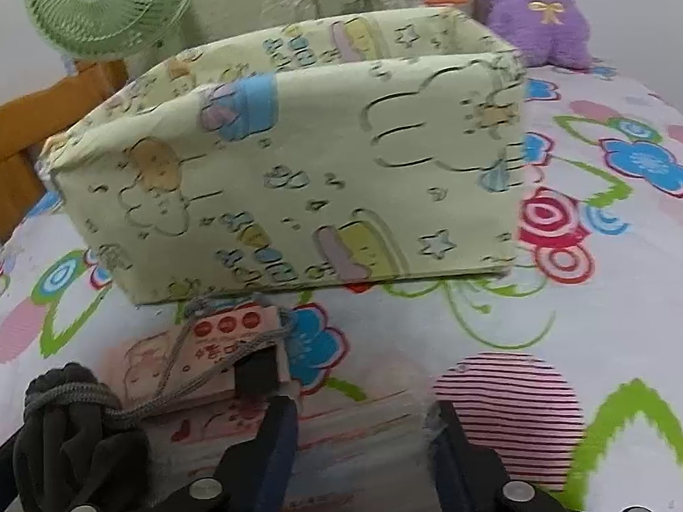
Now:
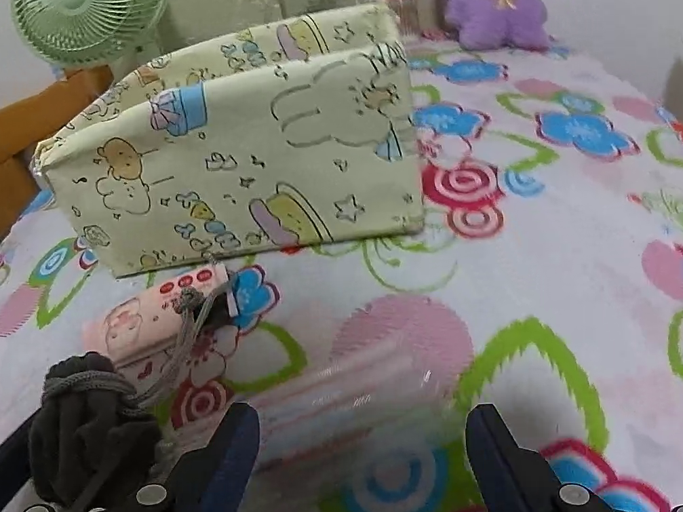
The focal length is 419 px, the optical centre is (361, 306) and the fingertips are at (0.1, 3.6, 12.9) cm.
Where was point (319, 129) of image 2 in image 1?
[419, 147]
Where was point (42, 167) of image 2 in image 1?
[51, 169]
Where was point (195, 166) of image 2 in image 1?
[252, 181]
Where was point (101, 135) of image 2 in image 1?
[130, 133]
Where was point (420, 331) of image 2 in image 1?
[522, 396]
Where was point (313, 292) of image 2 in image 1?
[391, 343]
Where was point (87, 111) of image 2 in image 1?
[108, 104]
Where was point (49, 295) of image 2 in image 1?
[55, 317]
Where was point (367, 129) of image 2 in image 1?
[474, 153]
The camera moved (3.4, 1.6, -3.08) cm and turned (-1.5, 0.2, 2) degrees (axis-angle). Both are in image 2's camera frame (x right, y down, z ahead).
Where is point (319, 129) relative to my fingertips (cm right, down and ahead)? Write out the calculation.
In image 1: (419, 147)
Lens distortion: small
Without the rotation = (419, 147) rotated by (1.5, -0.2, -2) degrees = (412, 132)
Parallax in x = 412 - 319 = 93 px
Pixels from centre = 412 - 361 = 51 px
Depth = (focal length * move right - pixels from centre * move ahead) / parallax = (419 * 3.4 - 51 * (-3.08)) / 93 = (1424.6 - (-157.08)) / 93 = 1581.68 / 93 = 17.0 cm
Right of the camera ≈ -1.8 cm
Down from the camera ≈ -7.7 cm
From the fingertips = (right, down, depth) - fingertips = (-1.8, -7.7, 17.0) - (0.1, 3.6, 12.9) = (-1.9, -11.3, 4.1) cm
Between the fingers? no
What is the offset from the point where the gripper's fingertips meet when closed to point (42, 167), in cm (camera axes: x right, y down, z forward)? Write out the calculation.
In image 1: (51, 169)
Lens distortion: too large to triangulate
Depth by eye ≈ 15.8 cm
Right of the camera ≈ -16.2 cm
Down from the camera ≈ -7.0 cm
From the fingertips = (right, down, depth) - fingertips = (-16.2, -7.0, 15.8) - (0.1, 3.6, 12.9) = (-16.3, -10.6, 2.9) cm
Between the fingers? no
